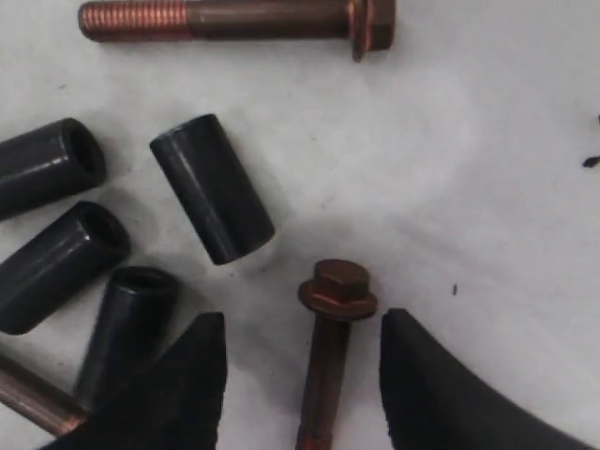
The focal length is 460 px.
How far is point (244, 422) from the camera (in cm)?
14.1
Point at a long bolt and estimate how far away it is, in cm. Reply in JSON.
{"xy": [235, 19], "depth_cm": 11.2}
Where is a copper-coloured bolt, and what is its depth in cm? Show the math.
Pixel: (330, 356)
Edge pixels: (335, 416), (338, 259)
Size in the image = √((338 - 335)² + (416 - 259)²) = 157 px
Physical size ≈ 4.6 cm
Depth = focal length × physical size / size in the image = 460 × 4.6 / 157 = 13.5 cm
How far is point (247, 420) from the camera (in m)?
0.141
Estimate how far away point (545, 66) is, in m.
0.124
